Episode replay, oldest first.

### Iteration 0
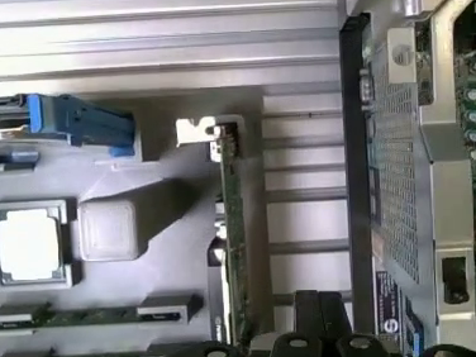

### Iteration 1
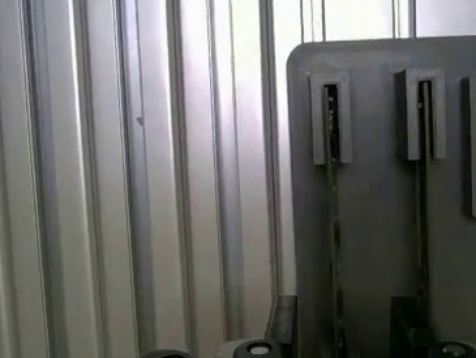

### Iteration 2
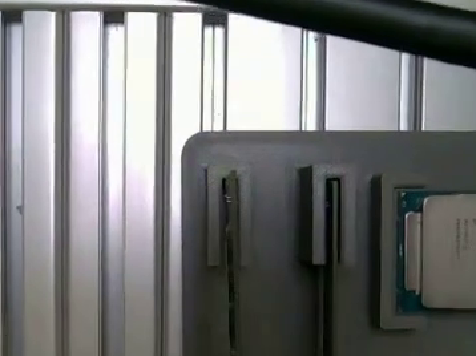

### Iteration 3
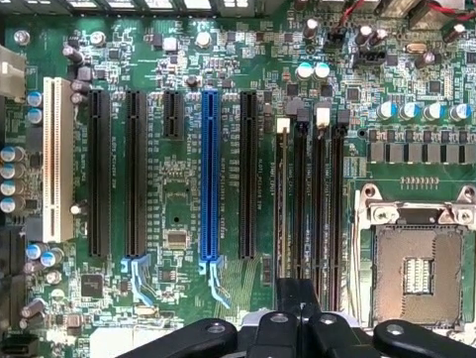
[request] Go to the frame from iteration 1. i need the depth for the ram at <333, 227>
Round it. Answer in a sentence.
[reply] It's about 21 cm away.
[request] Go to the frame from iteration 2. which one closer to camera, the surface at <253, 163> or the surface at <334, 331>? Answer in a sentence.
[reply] The closer one is the surface at <334, 331>.
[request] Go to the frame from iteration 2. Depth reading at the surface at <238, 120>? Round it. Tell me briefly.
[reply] About 21 cm from the camera.
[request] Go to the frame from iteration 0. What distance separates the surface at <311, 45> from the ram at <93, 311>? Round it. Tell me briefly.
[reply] Best guess: 26 cm.
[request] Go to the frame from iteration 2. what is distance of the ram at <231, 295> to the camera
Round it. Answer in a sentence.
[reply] I'd estimate 19 cm.
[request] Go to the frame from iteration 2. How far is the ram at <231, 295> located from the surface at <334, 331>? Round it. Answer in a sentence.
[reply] The distance is about 4 cm.
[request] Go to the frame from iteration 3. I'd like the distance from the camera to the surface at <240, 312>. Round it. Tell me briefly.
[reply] Somewhere near 22 cm.
